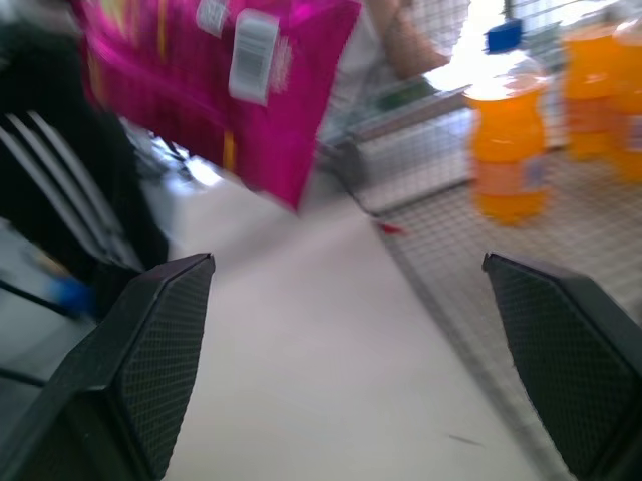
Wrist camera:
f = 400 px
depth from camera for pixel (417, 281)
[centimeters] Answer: Around 32.7 centimeters.
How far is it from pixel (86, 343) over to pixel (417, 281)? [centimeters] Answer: Around 29.1 centimeters.
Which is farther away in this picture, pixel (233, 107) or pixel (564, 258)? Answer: Pixel (564, 258).
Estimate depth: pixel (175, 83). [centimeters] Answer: Around 25.5 centimeters.
